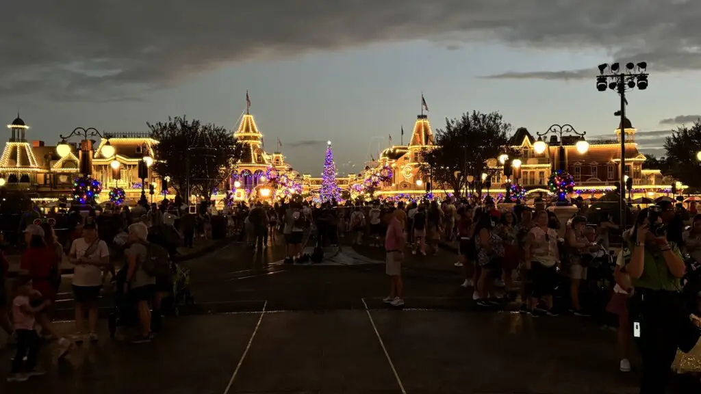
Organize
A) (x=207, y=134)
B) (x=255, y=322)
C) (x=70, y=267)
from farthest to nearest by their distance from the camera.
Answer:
(x=207, y=134) → (x=70, y=267) → (x=255, y=322)

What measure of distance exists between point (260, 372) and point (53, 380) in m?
2.22

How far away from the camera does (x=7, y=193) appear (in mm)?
28938

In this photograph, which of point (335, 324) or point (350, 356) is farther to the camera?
point (335, 324)

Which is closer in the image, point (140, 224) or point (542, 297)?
point (140, 224)

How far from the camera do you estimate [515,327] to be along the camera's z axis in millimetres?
10547

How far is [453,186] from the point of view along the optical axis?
217ft

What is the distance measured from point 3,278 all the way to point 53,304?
1.42 m

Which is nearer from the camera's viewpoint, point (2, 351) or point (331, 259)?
point (2, 351)

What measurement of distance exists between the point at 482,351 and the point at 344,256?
43.8 ft

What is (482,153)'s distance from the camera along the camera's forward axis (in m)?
62.8

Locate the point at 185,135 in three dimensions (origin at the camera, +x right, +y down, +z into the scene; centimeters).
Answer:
(-1360, -509, 5850)

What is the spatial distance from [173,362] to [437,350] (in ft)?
10.7

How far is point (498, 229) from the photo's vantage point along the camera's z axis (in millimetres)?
13203

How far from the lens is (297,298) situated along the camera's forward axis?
13.6 meters

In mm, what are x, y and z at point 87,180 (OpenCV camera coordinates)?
(-11523, -704, 31141)

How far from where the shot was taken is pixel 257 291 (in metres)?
14.7

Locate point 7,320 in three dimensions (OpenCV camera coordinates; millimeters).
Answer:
(-4534, 1635, 9414)

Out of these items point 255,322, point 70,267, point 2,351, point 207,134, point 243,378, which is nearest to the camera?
point 243,378

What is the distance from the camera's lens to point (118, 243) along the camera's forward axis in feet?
37.7

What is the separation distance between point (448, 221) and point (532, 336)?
1952 centimetres

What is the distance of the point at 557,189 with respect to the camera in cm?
3681

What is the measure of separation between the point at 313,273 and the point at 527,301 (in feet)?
23.5
